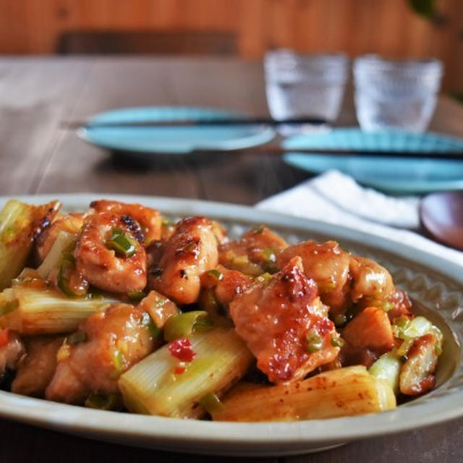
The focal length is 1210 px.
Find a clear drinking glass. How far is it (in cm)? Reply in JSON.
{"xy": [396, 92], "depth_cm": 105.4}
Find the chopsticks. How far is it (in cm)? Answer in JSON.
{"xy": [187, 123], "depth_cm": 95.0}
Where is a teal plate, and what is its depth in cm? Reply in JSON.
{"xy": [173, 134], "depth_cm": 100.0}
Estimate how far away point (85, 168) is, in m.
0.926
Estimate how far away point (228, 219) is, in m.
0.691
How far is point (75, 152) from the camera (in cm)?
97.7
